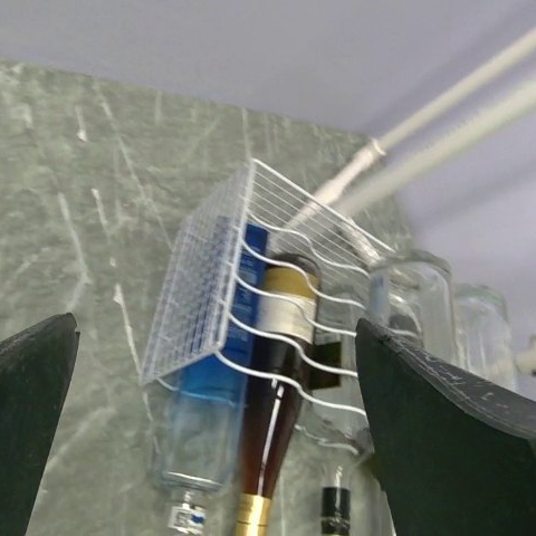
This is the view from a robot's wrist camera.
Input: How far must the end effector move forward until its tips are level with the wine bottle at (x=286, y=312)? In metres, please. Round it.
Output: Around 0.21 metres to go.
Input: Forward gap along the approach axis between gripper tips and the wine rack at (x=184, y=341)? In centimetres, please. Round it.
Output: 13 centimetres.
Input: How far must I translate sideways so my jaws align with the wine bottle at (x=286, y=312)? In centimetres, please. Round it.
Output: Roughly 6 centimetres right.
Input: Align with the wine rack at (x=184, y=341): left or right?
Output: My answer: left.
